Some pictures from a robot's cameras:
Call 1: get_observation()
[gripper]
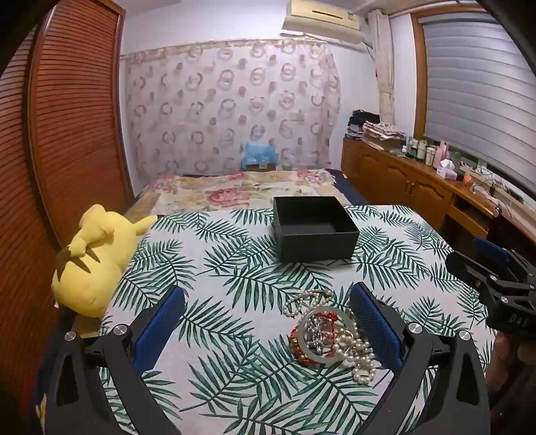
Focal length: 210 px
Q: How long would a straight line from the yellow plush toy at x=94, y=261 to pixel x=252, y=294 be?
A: approx. 20.7in
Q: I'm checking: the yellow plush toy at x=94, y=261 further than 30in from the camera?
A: no
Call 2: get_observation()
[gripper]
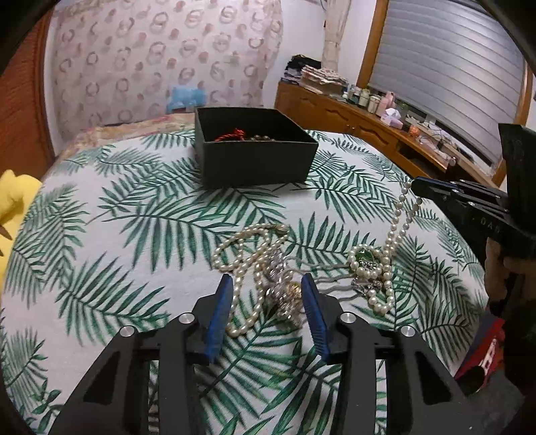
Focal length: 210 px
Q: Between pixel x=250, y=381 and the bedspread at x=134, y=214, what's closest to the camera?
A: pixel x=250, y=381
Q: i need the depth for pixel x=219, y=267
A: approx. 6.0in
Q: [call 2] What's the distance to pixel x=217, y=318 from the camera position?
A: approx. 3.1in
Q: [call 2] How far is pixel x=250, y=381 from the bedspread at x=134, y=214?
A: approx. 6.9in
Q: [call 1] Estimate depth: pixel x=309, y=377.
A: approx. 7.0in
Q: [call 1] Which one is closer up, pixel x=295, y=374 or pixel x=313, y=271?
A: pixel x=295, y=374
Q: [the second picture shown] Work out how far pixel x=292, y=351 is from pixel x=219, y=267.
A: approx. 3.2in
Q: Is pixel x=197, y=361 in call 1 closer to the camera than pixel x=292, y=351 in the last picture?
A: no
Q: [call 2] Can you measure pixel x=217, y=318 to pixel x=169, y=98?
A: approx. 84.1in
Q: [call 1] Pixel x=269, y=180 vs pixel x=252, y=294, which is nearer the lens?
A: pixel x=252, y=294
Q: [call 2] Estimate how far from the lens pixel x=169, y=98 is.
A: approx. 60.0in
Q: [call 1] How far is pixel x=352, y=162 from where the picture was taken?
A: approx. 81.4in
